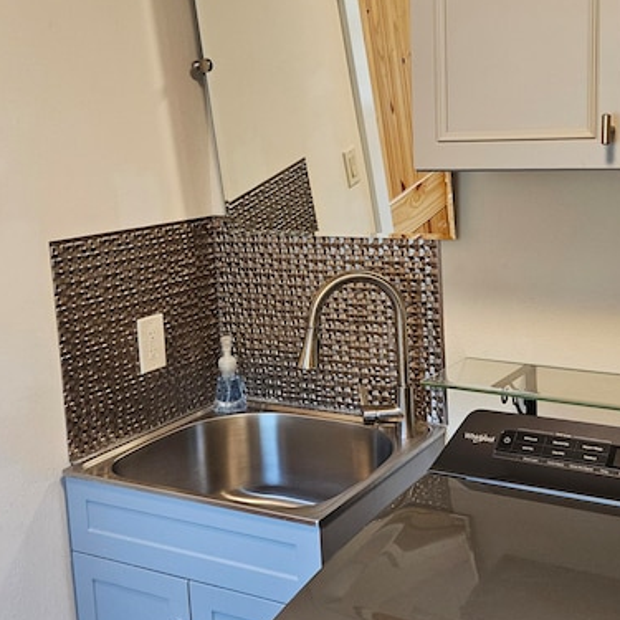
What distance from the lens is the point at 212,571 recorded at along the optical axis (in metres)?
1.78

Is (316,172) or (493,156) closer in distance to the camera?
(493,156)

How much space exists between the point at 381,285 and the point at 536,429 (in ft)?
1.59

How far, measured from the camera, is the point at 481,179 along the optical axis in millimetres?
1905

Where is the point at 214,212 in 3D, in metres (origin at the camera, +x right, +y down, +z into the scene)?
(-0.23, -0.24, 2.27)

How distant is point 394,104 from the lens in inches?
76.9

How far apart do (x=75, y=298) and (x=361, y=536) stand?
82 centimetres

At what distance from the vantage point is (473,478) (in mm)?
1612

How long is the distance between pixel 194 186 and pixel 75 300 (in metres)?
0.44

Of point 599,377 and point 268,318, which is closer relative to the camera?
point 599,377

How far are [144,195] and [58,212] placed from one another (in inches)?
9.5

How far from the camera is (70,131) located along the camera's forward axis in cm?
190

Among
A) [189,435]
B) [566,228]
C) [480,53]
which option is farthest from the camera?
[189,435]

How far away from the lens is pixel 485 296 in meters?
1.95

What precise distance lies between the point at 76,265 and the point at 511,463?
95 cm

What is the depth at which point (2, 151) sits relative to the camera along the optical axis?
5.80ft

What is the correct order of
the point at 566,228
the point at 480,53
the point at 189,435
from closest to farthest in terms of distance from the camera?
the point at 480,53 → the point at 566,228 → the point at 189,435

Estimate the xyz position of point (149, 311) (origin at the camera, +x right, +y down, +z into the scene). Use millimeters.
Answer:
(-355, 3, 2112)

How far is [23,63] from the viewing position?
5.88 feet

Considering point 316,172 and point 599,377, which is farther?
point 316,172

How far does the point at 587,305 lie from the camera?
1.84 meters

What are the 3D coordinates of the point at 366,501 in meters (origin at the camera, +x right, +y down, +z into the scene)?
(0.11, 0.36, 1.77)

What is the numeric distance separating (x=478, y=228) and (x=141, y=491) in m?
0.85
